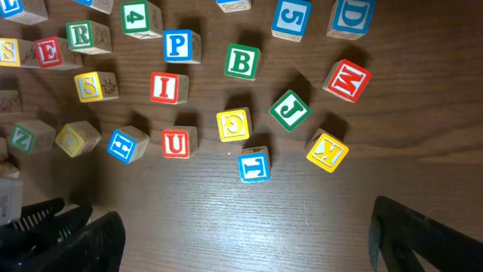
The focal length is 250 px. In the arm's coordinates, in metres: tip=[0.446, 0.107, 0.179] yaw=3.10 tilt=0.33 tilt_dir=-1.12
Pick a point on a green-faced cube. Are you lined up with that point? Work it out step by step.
Green-faced cube: pixel (289, 109)
Where the gripper would land: (266, 144)
Offset right in the picture ≈ 0.022 m
Offset up in the picture ≈ 0.038 m
Picture right, in the arm's axes = (cos(yaw), sin(yaw)) = (cos(3.10), sin(3.10)) = (-0.999, 0.042)
Picture up, in the arm's axes = (-sin(yaw), cos(yaw)) = (-0.042, -0.999)
Move = offset right × picture right + offset up × picture up = 0.022 × (-0.999, 0.042) + 0.038 × (-0.042, -0.999) = (-0.024, -0.037) m
New position = tip + move = (0.446, 0.107) + (-0.024, -0.037) = (0.422, 0.070) m
Length of the move = √((-0.024)² + (-0.037)²) = 0.044 m
Lined up (within 0.02 m)? 0.044 ≥ 0.02, so no
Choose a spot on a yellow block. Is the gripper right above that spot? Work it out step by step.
Yellow block: pixel (327, 152)
Where the gripper would land: (266, 144)
Offset right in the picture ≈ 0.060 m
Offset up in the picture ≈ -0.003 m
Picture right, in the arm's axes = (cos(yaw), sin(yaw)) = (cos(3.10), sin(3.10)) = (-0.999, 0.042)
Picture up, in the arm's axes = (-sin(yaw), cos(yaw)) = (-0.042, -0.999)
Move = offset right × picture right + offset up × picture up = 0.060 × (-0.999, 0.042) + (-0.003) × (-0.042, -0.999) = (-0.060, 0.006) m
New position = tip + move = (0.446, 0.107) + (-0.060, 0.006) = (0.386, 0.113) m
Length of the move = √((-0.060)² + 0.006²) = 0.060 m
Lined up (within 0.02 m)? 0.060 ≥ 0.02, so no
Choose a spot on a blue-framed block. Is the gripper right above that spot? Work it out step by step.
Blue-framed block: pixel (292, 12)
Where the gripper would land: (266, 144)
Offset right in the picture ≈ 0.023 m
Offset up in the picture ≈ 0.126 m
Picture right, in the arm's axes = (cos(yaw), sin(yaw)) = (cos(3.10), sin(3.10)) = (-0.999, 0.042)
Picture up, in the arm's axes = (-sin(yaw), cos(yaw)) = (-0.042, -0.999)
Move = offset right × picture right + offset up × picture up = 0.023 × (-0.999, 0.042) + 0.126 × (-0.042, -0.999) = (-0.028, -0.125) m
New position = tip + move = (0.446, 0.107) + (-0.028, -0.125) = (0.418, -0.018) m
Length of the move = √((-0.028)² + (-0.125)²) = 0.128 m
Lined up (within 0.02 m)? 0.128 ≥ 0.02, so no
